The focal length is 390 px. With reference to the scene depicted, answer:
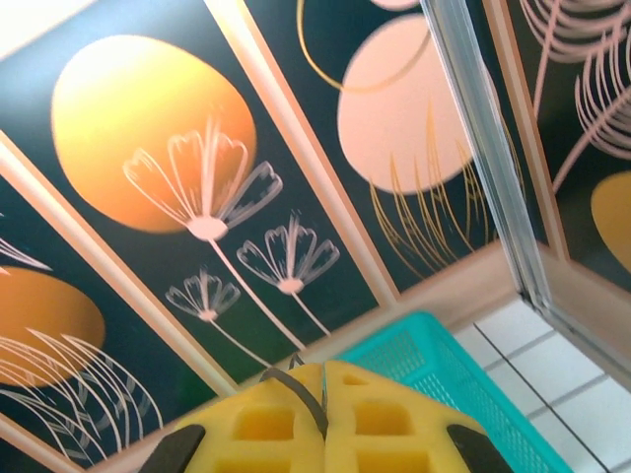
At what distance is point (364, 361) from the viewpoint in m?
0.691

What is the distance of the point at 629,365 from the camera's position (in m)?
0.546

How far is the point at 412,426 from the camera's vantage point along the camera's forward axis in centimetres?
6.7

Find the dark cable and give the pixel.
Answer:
(301, 386)

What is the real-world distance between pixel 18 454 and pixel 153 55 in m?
0.747

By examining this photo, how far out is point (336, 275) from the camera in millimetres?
677

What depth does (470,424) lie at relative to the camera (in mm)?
64

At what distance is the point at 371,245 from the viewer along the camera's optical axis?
665 millimetres

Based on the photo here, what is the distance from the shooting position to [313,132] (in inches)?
22.38

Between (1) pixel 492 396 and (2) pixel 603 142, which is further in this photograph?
(1) pixel 492 396

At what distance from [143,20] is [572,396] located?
76.3 centimetres

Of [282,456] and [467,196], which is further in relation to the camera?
[467,196]

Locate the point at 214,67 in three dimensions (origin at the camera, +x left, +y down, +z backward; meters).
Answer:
(0.132, -0.227, -0.508)

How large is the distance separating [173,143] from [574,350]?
0.676 meters

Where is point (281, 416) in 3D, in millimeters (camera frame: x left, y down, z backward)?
(6, 32, -71)

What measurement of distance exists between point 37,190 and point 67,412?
415 millimetres

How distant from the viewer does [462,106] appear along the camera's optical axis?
58.6 centimetres

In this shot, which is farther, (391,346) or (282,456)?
(391,346)
